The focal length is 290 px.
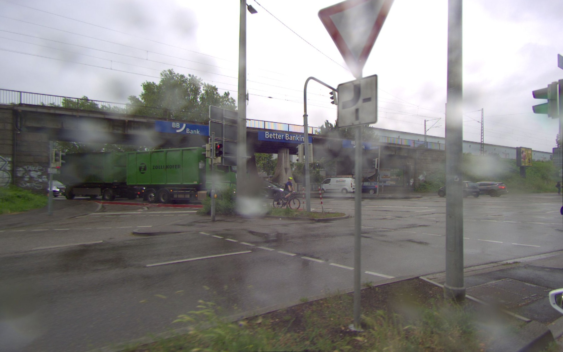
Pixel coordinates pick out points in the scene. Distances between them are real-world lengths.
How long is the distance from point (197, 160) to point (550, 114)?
18.0m

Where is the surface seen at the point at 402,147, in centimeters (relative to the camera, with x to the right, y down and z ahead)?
(1768, -429, 4282)

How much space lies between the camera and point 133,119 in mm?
24217

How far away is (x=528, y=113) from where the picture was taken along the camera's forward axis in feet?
16.6

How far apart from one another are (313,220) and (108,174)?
18.5 m

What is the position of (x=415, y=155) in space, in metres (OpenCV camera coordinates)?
(19.47, -3.28, 42.76)

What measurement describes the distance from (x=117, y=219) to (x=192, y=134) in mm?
16143

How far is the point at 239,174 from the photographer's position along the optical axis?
45.5 feet

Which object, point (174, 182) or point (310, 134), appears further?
point (310, 134)

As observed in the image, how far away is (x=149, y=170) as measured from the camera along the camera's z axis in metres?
21.3

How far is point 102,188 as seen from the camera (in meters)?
23.8

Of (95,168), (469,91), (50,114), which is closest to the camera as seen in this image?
(469,91)

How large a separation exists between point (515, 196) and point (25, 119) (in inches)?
1098

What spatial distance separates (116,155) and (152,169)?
460cm

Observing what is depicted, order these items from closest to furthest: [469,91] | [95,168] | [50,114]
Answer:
[469,91]
[50,114]
[95,168]

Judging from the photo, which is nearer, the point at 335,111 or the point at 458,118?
the point at 335,111

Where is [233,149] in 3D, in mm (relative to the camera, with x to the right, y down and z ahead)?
(-2451, -1353, 14075)

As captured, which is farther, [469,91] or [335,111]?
[469,91]

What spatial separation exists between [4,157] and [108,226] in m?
16.0

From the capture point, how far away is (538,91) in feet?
16.5

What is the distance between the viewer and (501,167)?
149ft

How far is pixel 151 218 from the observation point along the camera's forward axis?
11961 millimetres

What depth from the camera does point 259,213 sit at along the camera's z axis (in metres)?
12.9
